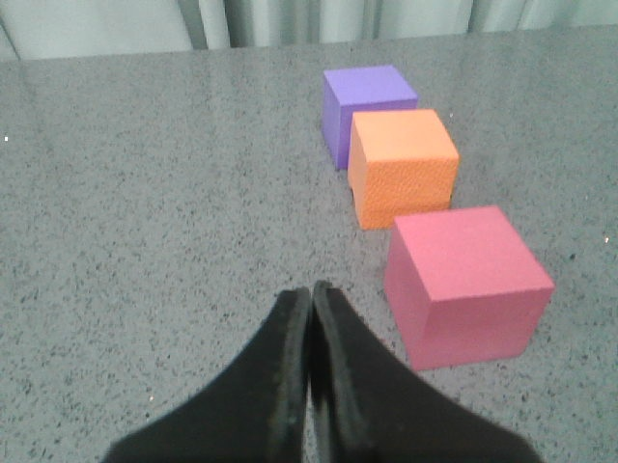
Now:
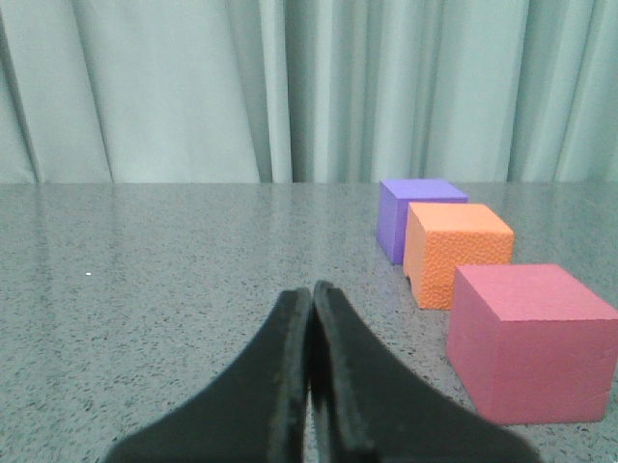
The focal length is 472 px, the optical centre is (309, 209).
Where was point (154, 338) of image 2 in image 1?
[88, 293]
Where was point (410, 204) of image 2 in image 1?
[354, 116]
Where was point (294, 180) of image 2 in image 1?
[233, 44]
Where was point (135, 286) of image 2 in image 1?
[61, 223]
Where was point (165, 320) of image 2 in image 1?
[98, 268]
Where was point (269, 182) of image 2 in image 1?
[203, 49]
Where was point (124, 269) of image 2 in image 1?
[45, 198]
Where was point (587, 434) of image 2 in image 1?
[505, 372]
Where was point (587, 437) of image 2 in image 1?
[504, 375]
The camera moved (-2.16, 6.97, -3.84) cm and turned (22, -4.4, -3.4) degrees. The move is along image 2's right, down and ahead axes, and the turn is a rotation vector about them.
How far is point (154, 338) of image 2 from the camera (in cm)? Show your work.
In image 1: (88, 293)
Lens distortion: small
Without the rotation = (88, 293) rotated by (-22, 4.4, 3.4) degrees = (91, 483)
Parallax in y = 483 - 338 = 145 px
Pixels from centre = 483 - 209 = 274 px
Depth = (focal length * move down - pixels from centre * move ahead) / parallax = (472 * 6.97 - 274 * (-3.84)) / 145 = (3289.84 - (-1052.16)) / 145 = 4342 / 145 = 29.9 cm
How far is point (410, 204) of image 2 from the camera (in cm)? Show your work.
In image 1: (354, 116)
Lens distortion: small
Without the rotation = (354, 116) rotated by (-22, 4.4, 3.4) degrees = (391, 303)
Parallax in y = 303 - 204 = 99 px
Pixels from centre = 303 - 209 = 94 px
Depth = (focal length * move down - pixels from centre * move ahead) / parallax = (472 * 6.97 - 94 * (-3.84)) / 99 = (3289.84 - (-360.96)) / 99 = 3650.8 / 99 = 36.9 cm
